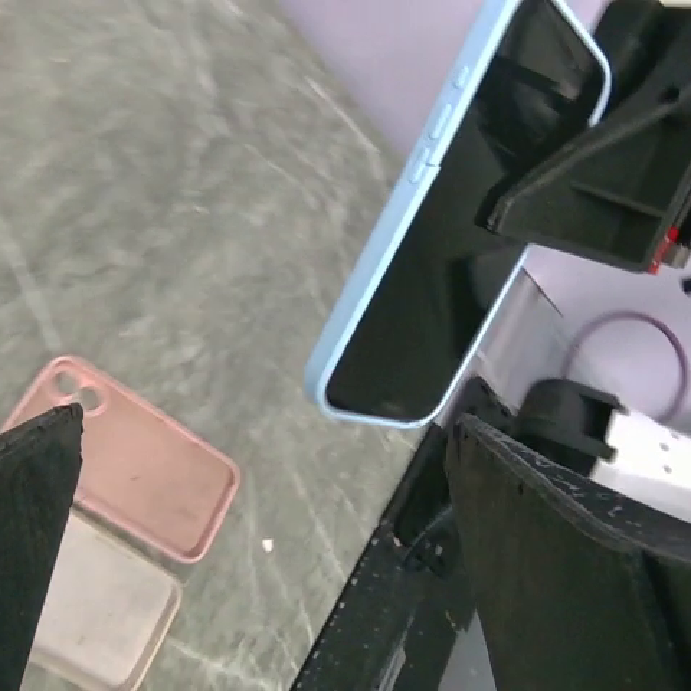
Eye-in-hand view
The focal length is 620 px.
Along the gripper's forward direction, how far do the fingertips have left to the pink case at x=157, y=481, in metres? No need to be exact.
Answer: approx. 0.11 m
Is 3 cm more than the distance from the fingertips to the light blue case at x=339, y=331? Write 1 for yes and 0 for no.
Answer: 0
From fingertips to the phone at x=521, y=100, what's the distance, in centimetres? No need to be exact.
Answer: approx. 13 cm
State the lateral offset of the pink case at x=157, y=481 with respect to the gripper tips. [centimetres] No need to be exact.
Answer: 8 cm to the left
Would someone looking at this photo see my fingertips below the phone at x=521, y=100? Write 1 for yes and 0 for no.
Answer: 1
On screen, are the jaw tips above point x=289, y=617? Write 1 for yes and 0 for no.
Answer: 1
